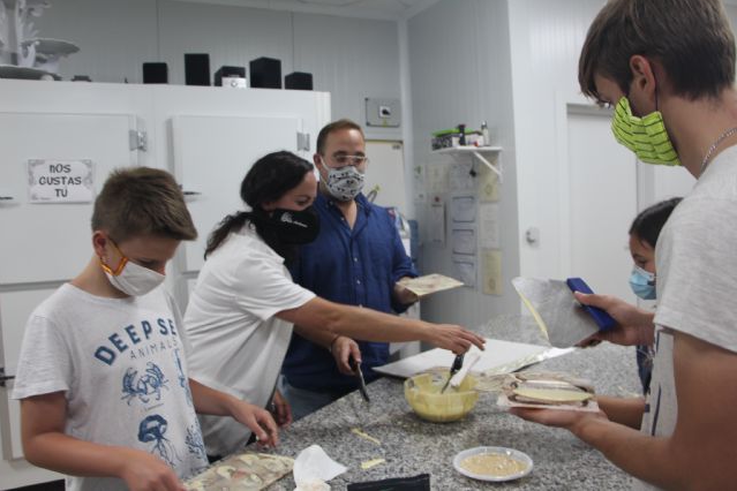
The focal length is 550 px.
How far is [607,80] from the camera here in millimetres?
791

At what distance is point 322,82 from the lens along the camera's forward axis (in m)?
3.97

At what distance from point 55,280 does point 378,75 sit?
105 inches

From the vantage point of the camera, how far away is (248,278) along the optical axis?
1448 millimetres

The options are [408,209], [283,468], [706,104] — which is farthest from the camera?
[408,209]

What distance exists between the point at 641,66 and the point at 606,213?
10.7 feet

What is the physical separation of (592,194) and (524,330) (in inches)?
67.1

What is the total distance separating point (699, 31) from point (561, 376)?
3.02 feet

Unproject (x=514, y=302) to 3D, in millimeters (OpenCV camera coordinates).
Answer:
(898, 350, 3355)

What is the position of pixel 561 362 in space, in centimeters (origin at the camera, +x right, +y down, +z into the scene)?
(65, 40, 185)

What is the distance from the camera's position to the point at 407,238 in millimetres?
3713

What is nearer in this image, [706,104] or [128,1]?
[706,104]

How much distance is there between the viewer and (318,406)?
1.82 metres

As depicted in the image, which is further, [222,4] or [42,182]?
[222,4]

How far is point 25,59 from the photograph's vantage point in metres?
2.64

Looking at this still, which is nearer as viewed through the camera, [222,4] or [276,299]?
[276,299]

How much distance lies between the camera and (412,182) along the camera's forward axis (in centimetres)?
433

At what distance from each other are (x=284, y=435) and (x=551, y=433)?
2.11ft

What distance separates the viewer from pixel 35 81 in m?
2.56

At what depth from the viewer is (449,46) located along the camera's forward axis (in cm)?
379

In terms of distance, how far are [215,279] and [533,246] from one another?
2.36 m

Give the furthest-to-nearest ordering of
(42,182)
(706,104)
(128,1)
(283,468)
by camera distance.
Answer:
(128,1), (42,182), (283,468), (706,104)

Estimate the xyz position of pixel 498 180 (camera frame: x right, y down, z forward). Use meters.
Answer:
(0.82, -0.41, 3.43)
